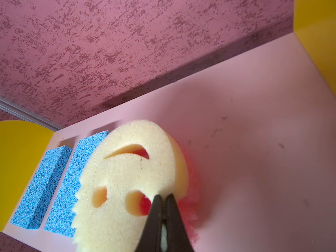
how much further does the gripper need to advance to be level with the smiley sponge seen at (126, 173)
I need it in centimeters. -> Roughly 2.0 centimeters.
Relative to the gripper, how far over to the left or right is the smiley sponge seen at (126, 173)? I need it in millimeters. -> 24 millimeters left.
